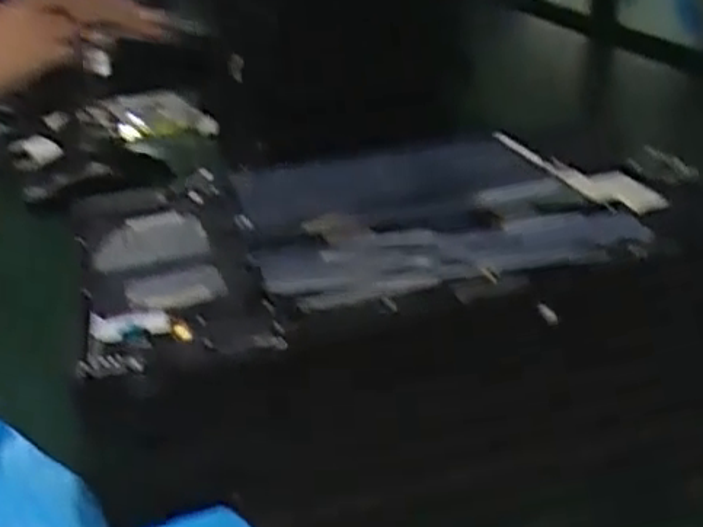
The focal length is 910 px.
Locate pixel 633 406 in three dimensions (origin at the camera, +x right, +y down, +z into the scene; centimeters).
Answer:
(9.8, 5.0, 31.6)

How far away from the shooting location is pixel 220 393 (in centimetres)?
27.3

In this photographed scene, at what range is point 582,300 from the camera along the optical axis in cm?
30.0

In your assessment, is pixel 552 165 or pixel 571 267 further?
pixel 552 165

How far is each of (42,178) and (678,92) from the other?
836mm

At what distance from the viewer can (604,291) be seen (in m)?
0.302

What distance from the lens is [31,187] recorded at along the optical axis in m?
0.678

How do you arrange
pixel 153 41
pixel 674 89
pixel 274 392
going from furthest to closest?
pixel 674 89, pixel 153 41, pixel 274 392

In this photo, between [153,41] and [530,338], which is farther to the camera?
[153,41]

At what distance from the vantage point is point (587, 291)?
301 millimetres

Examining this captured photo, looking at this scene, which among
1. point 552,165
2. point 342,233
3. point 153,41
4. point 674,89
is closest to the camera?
point 342,233

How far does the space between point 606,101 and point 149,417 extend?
1.109 metres

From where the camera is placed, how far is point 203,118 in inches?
31.68

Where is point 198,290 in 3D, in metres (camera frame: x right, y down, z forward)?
(-0.051, 0.009, 0.304)

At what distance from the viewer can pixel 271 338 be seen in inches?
10.84

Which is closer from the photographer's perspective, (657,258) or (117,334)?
(117,334)

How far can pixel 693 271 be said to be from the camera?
30.6 cm

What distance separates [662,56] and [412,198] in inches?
34.48

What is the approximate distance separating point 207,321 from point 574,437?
0.135m

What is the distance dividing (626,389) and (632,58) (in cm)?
88.3

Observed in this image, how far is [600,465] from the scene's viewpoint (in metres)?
0.324

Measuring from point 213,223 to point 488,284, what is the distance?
12.1 centimetres

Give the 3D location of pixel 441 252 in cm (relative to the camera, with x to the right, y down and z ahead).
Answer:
(3.2, -0.4, 32.0)
